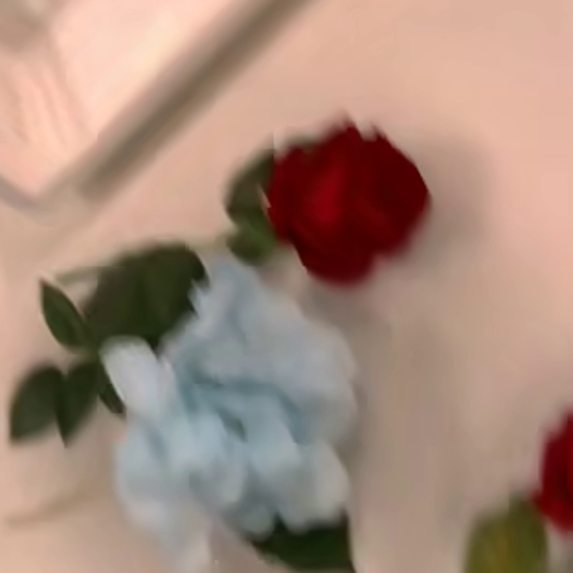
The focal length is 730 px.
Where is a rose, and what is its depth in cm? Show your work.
Position in the image: (340, 202)
Opposite edges: (287, 242), (403, 154)
Size in pixels = √((403 - 287)² + (242 - 154)²) = 146 px
True size ≈ 7.6 cm
Distance from the camera = focal length · true size / size in pixels = 730 · 7.6 / 146 = 38.0 cm
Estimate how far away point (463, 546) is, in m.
0.319
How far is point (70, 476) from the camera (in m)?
0.477
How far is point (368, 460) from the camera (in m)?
0.362
